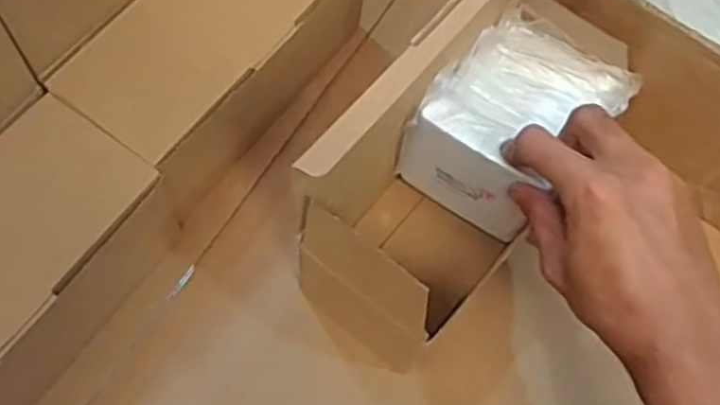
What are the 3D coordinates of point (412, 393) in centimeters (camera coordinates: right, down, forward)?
(3.2, 11.9, 46.1)

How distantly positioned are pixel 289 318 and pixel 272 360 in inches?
1.16

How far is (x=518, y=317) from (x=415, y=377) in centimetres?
7.7

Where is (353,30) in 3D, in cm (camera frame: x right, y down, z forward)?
(-0.6, -13.3, 54.2)

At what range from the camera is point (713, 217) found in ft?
1.661

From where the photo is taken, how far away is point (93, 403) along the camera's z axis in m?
0.444

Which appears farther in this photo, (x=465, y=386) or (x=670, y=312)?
(x=465, y=386)

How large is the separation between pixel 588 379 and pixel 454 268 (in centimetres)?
10.6

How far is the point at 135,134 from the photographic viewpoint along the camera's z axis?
15.87 inches

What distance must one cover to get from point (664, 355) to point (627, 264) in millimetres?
41

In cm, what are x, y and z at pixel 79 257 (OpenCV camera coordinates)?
(-15.0, 2.9, 37.5)

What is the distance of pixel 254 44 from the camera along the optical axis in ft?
1.419

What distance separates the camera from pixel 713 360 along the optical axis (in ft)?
1.056

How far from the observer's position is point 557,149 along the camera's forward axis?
13.57 inches

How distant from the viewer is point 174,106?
410mm

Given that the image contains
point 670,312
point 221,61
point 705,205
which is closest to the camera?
point 670,312

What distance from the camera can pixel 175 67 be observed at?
421 mm

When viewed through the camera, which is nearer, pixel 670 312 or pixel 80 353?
pixel 670 312

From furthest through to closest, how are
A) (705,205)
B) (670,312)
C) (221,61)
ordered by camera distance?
(705,205) > (221,61) > (670,312)

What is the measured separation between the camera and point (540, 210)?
0.392 m

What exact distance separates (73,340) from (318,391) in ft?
0.519

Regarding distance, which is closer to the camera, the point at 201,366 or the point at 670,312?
the point at 670,312

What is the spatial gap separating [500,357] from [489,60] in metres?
0.189
